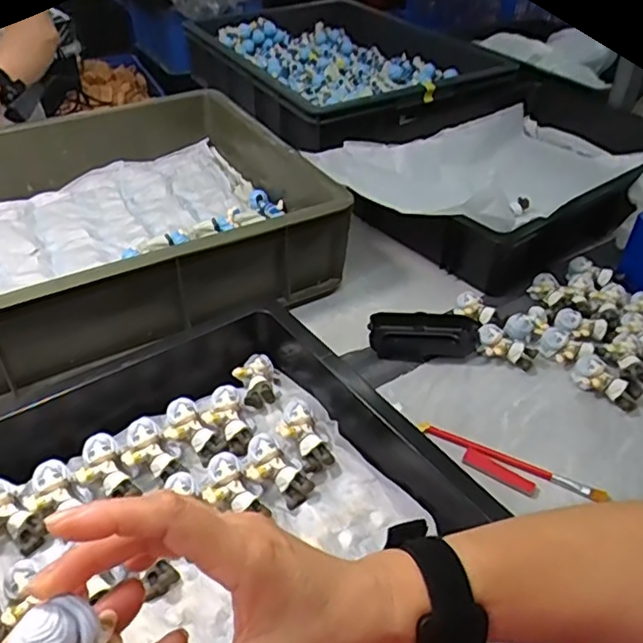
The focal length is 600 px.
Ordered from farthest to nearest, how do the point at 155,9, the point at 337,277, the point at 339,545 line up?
1. the point at 155,9
2. the point at 337,277
3. the point at 339,545

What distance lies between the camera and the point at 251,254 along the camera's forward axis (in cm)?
61.7

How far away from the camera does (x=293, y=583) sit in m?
0.25

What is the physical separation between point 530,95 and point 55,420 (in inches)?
29.08

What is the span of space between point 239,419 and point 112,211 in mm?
404

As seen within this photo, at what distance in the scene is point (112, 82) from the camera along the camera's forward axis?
1.93 meters

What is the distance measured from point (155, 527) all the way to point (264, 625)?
0.06 meters

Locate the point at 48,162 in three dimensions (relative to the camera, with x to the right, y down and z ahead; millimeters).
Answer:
(-366, -214, 804)

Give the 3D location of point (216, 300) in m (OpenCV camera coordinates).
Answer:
(-0.110, -0.022, 0.625)

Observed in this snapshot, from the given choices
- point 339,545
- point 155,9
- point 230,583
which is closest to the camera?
point 230,583

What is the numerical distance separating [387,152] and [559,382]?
0.39 meters

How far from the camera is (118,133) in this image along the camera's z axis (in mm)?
844

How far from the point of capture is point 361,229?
0.77 meters

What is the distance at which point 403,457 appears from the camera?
1.564 feet

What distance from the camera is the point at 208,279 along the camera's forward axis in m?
0.61

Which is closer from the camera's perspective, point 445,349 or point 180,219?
point 445,349

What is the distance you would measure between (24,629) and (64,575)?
2.1cm

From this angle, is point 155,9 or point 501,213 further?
point 155,9

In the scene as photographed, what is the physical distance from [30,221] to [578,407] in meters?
0.66

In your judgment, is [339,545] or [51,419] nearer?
[339,545]

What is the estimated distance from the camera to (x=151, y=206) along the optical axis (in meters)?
0.78

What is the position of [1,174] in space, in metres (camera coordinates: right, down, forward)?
(-0.426, -0.195, 0.797)

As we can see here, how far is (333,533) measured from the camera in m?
0.44
